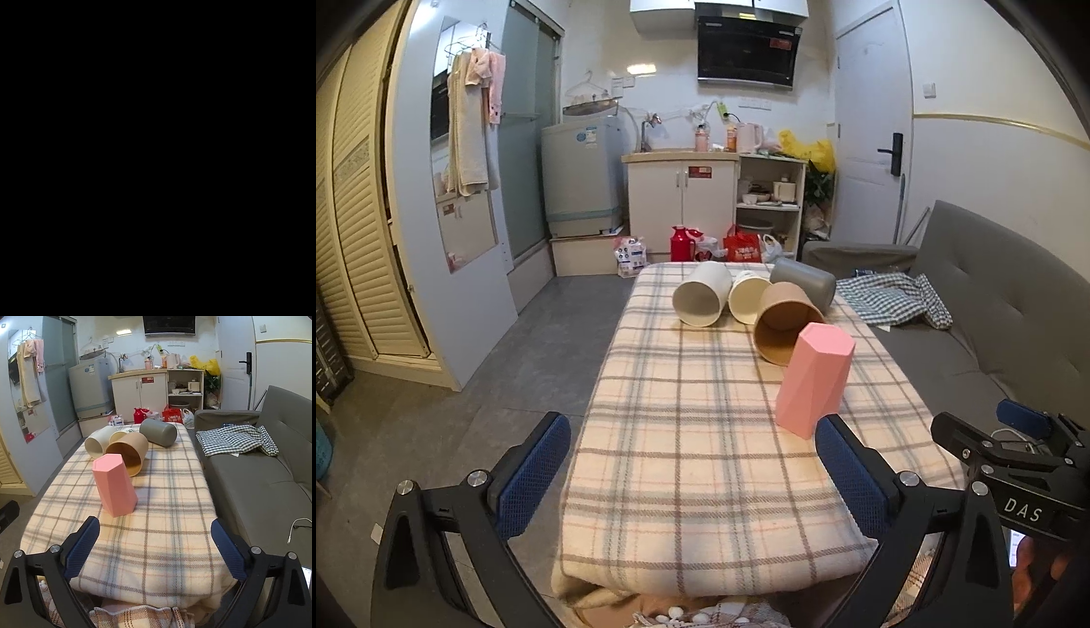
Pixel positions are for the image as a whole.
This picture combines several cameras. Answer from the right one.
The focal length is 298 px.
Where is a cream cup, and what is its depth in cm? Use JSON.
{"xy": [747, 296], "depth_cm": 41.9}
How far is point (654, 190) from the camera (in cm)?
176.8
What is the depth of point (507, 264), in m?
1.368
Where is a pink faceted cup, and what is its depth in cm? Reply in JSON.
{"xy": [814, 382], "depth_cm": 23.2}
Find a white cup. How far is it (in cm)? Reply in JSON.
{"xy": [702, 299], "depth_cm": 42.9}
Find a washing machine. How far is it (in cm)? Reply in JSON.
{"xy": [582, 173], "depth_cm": 158.3}
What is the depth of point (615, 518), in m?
0.191
